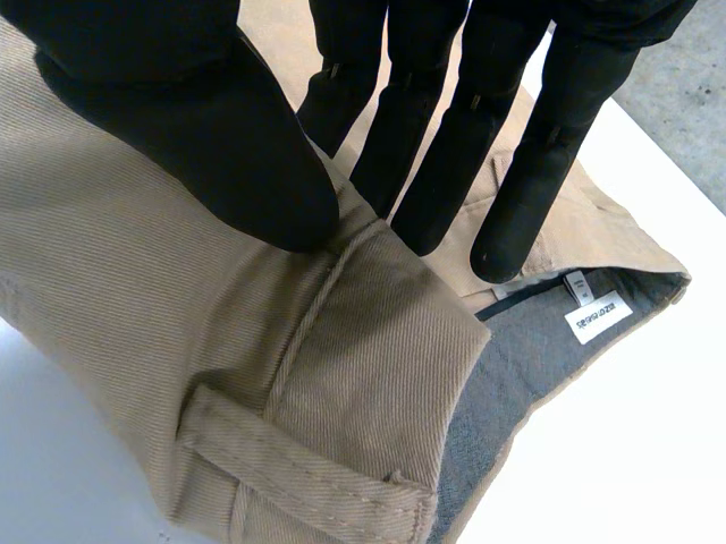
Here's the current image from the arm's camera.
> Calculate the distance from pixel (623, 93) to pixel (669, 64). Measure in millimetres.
That's roughly 59 mm.
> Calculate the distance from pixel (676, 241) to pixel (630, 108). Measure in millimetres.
That's roughly 296 mm.
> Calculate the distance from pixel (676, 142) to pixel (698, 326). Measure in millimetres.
That's roughly 384 mm.
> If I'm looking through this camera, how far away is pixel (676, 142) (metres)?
Somewhere near 0.592 m.
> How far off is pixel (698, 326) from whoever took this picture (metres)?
It's about 0.325 m away.
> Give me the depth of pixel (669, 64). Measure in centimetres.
Pixel (669, 64) sits about 57.1 cm away.
